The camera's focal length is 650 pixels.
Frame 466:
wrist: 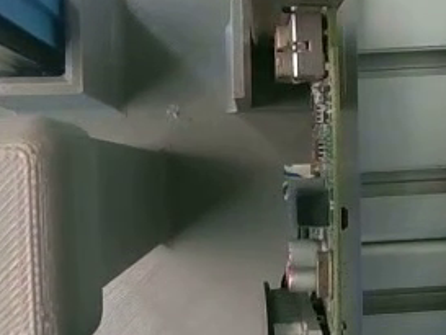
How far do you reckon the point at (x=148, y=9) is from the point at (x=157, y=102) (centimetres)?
3.1 cm
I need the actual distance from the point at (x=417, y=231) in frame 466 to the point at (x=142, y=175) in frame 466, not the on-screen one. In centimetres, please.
9.7 cm
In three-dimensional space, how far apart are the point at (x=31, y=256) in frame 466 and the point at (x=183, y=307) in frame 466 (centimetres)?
14.6 cm
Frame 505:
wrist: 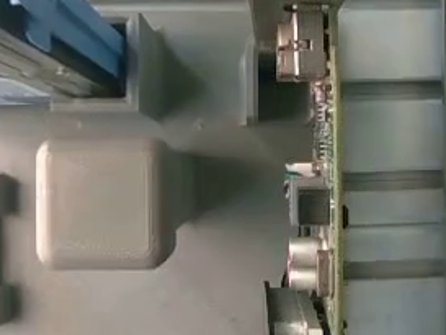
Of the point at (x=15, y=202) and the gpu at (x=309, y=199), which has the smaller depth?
The gpu at (x=309, y=199)
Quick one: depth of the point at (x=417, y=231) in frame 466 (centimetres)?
21.2 cm
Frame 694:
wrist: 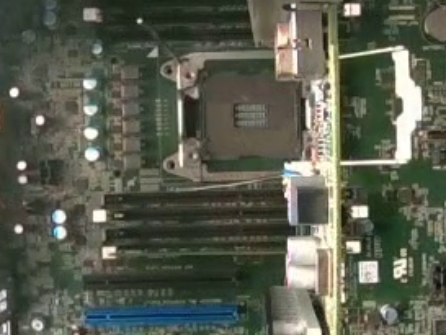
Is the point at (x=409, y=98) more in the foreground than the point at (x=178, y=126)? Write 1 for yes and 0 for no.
1
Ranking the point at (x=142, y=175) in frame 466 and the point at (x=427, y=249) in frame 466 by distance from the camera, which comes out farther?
The point at (x=427, y=249) in frame 466
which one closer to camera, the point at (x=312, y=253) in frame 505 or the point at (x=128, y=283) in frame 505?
The point at (x=312, y=253) in frame 505
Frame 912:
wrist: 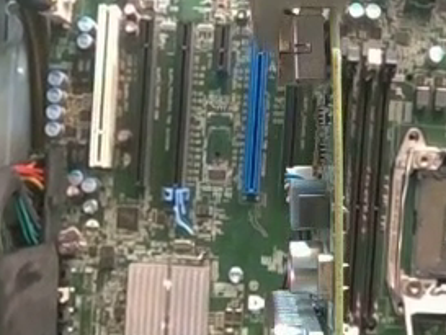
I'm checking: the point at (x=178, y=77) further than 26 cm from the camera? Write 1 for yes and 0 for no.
1
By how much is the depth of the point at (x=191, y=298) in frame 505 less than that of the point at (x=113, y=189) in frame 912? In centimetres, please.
7.7 cm
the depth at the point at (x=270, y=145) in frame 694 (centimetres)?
37.9 cm
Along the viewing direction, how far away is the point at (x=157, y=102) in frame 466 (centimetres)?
21.4 cm
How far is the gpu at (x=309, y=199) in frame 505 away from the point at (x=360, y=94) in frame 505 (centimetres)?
14.6 cm
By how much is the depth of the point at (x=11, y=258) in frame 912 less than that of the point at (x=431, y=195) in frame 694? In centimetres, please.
9.5 cm
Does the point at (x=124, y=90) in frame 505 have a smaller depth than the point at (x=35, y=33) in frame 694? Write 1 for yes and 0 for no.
1
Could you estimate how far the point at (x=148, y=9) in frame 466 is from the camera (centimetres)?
21.5 cm
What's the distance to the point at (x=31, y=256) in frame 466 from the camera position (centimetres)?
7.1 cm
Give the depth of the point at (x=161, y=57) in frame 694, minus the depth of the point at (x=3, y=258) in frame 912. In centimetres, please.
11.0 cm
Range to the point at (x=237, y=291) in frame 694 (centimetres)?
38.2 cm
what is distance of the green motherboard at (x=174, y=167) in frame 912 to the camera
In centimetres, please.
35.5 cm
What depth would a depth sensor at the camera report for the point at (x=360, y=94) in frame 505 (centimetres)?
28.3 cm
